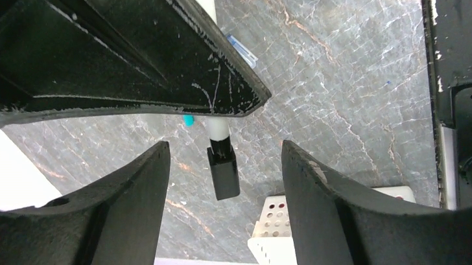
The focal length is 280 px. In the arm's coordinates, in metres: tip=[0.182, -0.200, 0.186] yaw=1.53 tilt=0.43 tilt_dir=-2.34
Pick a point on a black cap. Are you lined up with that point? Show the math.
Black cap: pixel (224, 174)
Going straight down, the gripper lands at: (281, 36)
Error right in the picture: about 0.008 m (as if seen from straight overhead; perspective puts the point's pixel left of the landing spot)
Error up in the picture: about 0.003 m
Picture right, in the arm's axes = (cos(yaw), sin(yaw)) = (cos(1.53), sin(1.53)) = (0.041, 0.999)
Picture up, in the arm's axes = (-sin(yaw), cos(yaw)) = (-0.999, 0.041)
Move = error right * picture right + error up * picture up = 0.008 * (0.041, 0.999) + 0.003 * (-0.999, 0.041) = (-0.003, 0.008) m
Goal = tip + move = (0.182, -0.200) + (-0.003, 0.008) = (0.179, -0.192) m
Distance to move = sqrt((-0.003)^2 + 0.008^2) = 0.009 m
Lined up (within 0.02 m)? 0.009 < 0.02, so yes
